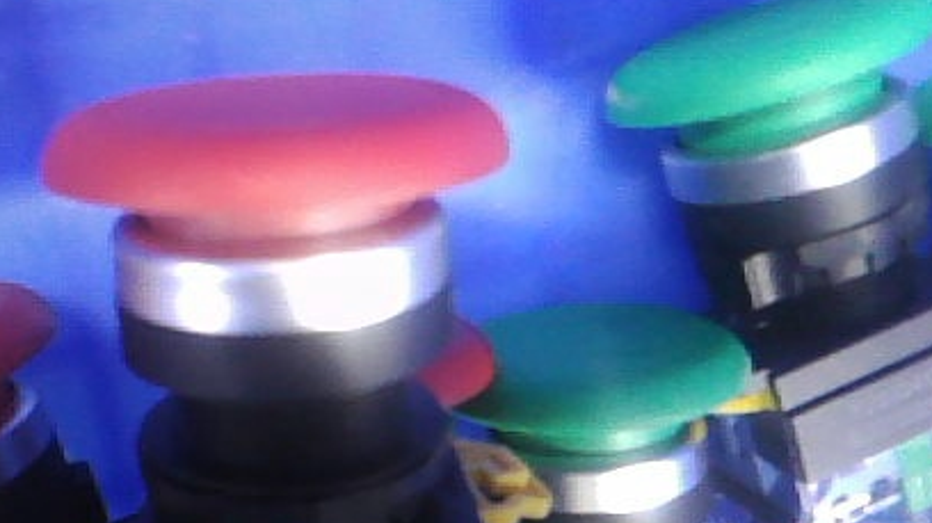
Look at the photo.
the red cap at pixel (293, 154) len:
38mm
